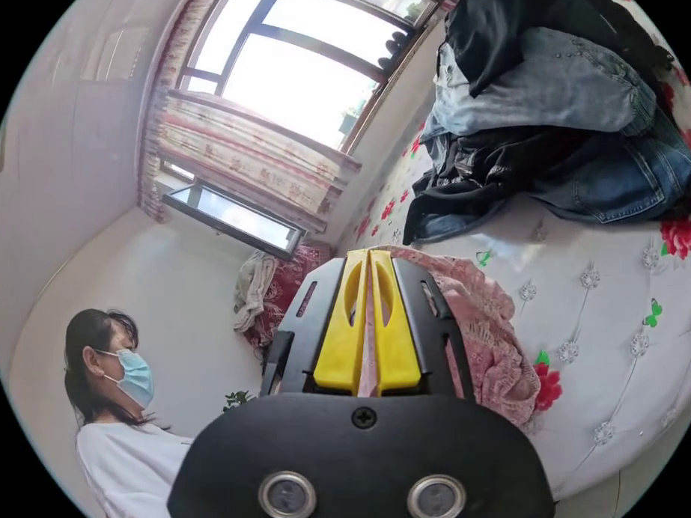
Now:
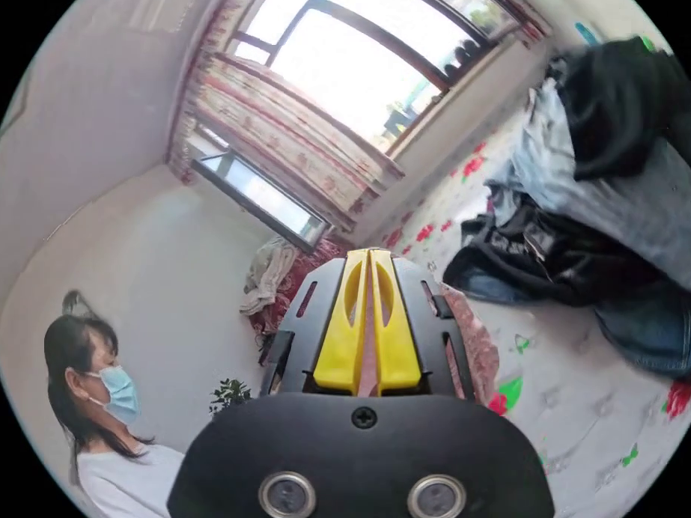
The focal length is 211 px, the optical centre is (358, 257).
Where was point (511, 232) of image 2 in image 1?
[448, 171]
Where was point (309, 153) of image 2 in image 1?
[270, 166]
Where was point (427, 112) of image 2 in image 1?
[371, 106]
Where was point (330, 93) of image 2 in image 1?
[279, 108]
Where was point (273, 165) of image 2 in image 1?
[239, 185]
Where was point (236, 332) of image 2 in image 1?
[234, 351]
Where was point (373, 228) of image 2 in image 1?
[345, 224]
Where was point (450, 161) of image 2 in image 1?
[401, 144]
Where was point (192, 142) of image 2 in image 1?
[160, 180]
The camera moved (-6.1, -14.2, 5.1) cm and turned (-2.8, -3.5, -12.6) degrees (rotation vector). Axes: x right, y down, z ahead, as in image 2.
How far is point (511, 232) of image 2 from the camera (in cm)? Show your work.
Match in image 1: (448, 171)
Lens distortion: too large to triangulate
Depth: about 47.1 cm
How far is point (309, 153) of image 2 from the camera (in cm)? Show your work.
Match in image 1: (270, 166)
Lens distortion: too large to triangulate
Depth: about 152.3 cm
